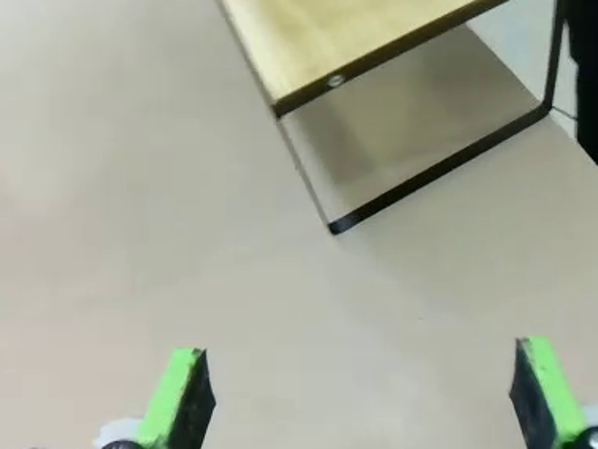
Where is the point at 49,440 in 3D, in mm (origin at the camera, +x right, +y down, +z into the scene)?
(-209, 183, 426)

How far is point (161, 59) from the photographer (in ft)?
1.923

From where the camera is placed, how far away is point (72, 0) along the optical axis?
27.52 inches

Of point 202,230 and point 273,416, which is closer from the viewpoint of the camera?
point 273,416

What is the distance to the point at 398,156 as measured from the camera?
1.490 feet

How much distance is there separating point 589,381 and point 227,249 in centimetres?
29.1

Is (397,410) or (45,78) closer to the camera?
(397,410)

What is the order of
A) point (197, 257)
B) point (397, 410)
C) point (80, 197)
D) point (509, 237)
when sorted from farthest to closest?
point (80, 197) > point (197, 257) > point (509, 237) > point (397, 410)

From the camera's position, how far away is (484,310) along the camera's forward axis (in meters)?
0.381

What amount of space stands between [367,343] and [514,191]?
0.524ft

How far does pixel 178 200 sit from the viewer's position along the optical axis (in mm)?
496

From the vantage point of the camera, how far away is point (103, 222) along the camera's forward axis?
0.509 m

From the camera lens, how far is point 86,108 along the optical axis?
58.7 centimetres

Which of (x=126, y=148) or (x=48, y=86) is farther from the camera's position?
(x=48, y=86)

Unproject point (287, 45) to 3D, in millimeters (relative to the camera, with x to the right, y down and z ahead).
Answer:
(-7, -103, 319)

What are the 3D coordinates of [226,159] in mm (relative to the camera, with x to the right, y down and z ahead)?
(-65, -57, 501)

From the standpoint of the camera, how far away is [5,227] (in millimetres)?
546

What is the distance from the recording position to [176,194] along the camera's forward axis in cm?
50.0

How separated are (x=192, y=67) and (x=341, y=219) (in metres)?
0.248

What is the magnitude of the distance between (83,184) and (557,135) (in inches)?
17.24

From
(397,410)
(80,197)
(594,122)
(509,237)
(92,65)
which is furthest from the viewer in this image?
(594,122)

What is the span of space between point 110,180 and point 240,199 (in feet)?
0.472

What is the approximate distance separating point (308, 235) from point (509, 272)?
15.6 centimetres
